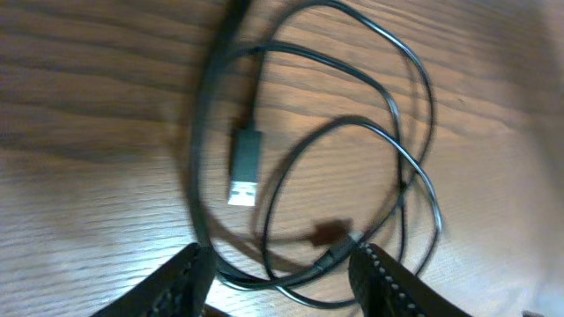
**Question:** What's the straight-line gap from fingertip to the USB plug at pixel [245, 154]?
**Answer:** My estimate: 6.9 centimeters.

